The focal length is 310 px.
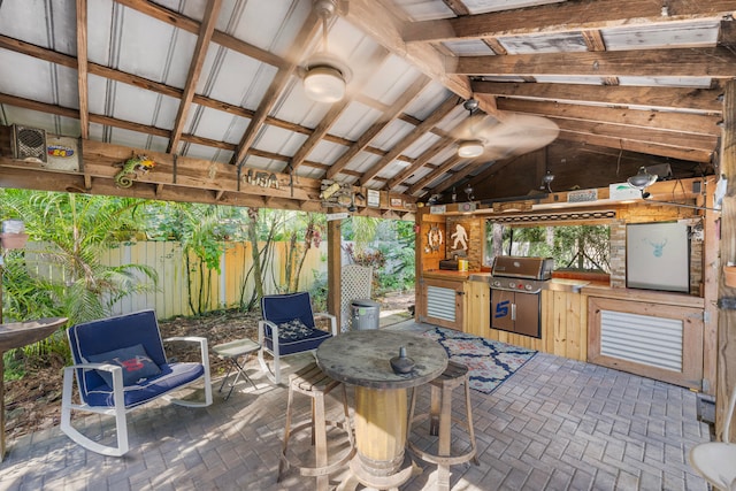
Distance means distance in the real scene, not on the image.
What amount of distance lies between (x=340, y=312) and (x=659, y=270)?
15.0 ft

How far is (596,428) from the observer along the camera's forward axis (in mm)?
2838

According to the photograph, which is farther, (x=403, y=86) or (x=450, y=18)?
(x=403, y=86)

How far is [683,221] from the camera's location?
3.90 m

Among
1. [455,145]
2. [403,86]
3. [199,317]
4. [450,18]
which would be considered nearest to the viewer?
[450,18]

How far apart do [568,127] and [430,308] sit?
3.82 metres

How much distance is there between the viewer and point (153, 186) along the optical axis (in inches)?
144

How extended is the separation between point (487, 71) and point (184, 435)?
4151 millimetres

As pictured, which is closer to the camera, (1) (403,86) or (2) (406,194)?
(1) (403,86)

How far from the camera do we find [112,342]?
9.57ft

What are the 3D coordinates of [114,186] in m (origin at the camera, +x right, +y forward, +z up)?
(-2.77, 3.38, 0.64)

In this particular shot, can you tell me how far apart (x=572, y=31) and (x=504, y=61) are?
0.66 m

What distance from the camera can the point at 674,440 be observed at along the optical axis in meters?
2.67

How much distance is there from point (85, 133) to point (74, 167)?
1.09 ft

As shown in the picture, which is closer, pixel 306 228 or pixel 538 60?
pixel 538 60

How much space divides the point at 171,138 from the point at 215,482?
3139mm

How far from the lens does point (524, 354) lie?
4648 millimetres

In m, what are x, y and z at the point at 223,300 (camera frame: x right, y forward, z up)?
(-3.05, 6.54, -1.17)

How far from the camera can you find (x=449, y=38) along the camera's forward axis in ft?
7.23

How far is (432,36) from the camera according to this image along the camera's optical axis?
2266 millimetres

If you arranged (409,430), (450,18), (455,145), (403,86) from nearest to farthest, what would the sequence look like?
1. (450,18)
2. (409,430)
3. (403,86)
4. (455,145)

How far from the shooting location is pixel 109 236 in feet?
15.5

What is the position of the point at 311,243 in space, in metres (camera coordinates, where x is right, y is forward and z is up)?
(-1.32, 7.19, 0.05)
